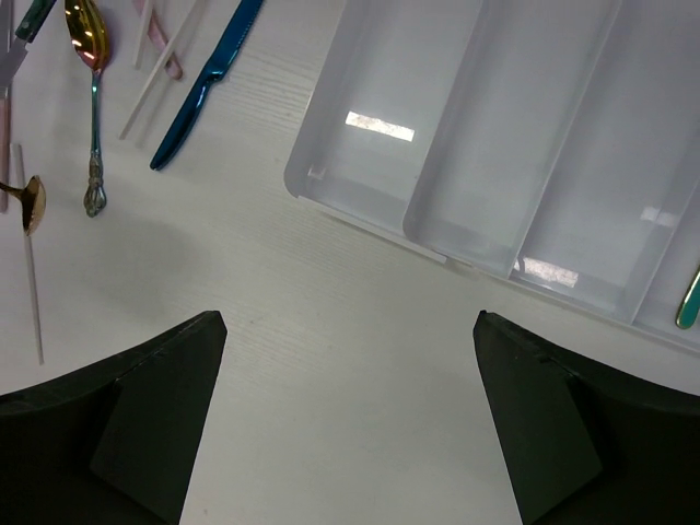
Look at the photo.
Tell me whether the shallow white plastic tray at (514,139) is left or right of the teal-handled knife at (689,308) in the image. -> left
Hey, in this wrist-cam shot, is the shallow white plastic tray at (514,139) down or up from the teal-handled knife at (689,308)? -> up
